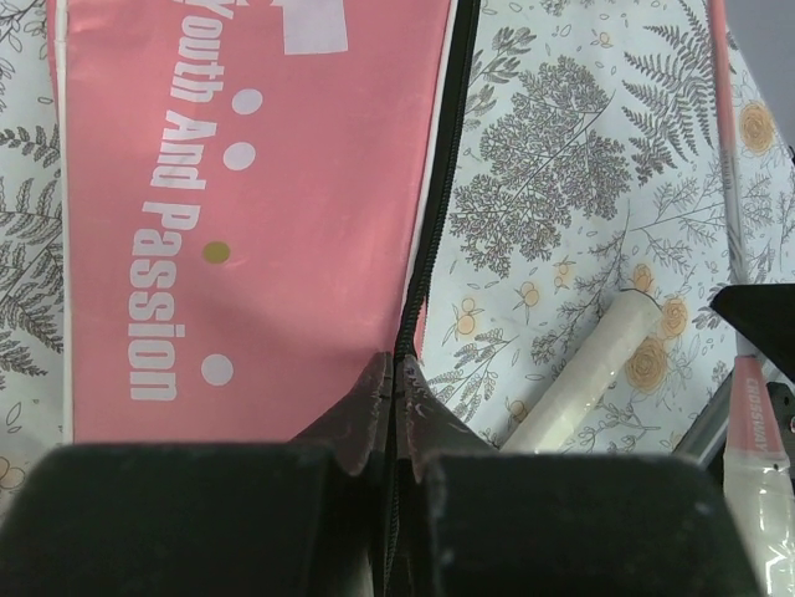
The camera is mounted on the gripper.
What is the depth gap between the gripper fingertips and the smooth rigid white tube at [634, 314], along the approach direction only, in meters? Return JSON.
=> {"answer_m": 0.101}
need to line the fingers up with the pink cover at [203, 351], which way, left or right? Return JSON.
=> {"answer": "left"}
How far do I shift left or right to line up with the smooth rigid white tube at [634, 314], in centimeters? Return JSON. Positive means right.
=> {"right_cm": 14.2}
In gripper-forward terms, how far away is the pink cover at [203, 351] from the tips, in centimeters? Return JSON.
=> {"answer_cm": 0.8}
